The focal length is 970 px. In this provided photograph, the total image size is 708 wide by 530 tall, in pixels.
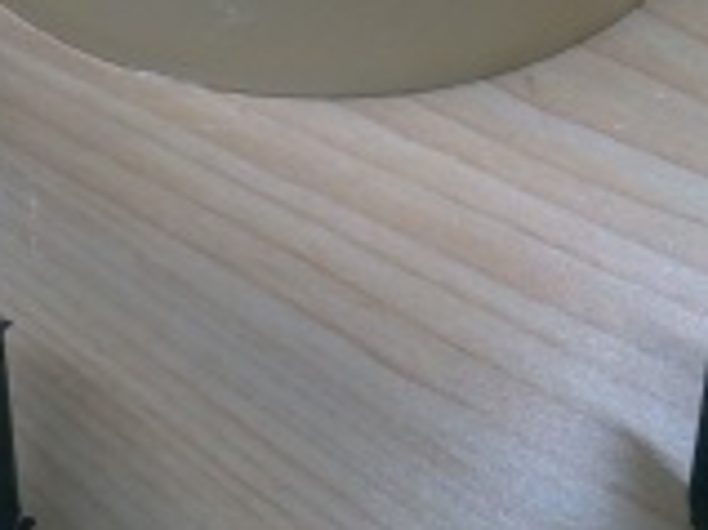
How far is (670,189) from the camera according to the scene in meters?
0.131

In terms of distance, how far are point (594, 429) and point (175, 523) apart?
4.8 centimetres

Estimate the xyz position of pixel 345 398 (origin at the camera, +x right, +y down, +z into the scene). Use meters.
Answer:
(-0.001, 0.016, 0.112)

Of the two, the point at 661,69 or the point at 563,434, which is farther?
the point at 661,69

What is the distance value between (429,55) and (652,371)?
0.050 metres

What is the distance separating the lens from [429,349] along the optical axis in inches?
4.56

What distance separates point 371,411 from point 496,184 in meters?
0.037

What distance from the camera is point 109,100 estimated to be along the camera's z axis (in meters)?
0.132

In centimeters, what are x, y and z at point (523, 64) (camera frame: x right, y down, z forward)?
(2.3, -2.8, 14.0)

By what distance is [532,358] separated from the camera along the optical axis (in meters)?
0.116

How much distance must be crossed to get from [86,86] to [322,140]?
3.4 centimetres

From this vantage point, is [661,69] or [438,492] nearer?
[438,492]

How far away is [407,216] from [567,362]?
27 mm

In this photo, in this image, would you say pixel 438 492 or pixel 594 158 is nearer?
pixel 438 492

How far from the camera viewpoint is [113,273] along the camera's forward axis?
0.118 meters

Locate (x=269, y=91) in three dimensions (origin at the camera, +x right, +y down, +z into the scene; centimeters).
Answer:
(-1.2, -2.4, 13.4)

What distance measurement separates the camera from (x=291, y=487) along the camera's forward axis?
0.347 feet

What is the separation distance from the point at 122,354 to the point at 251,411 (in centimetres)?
1.7

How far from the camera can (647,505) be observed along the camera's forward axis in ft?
0.354

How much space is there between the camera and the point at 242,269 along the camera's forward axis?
12.0cm

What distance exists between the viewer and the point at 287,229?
123mm
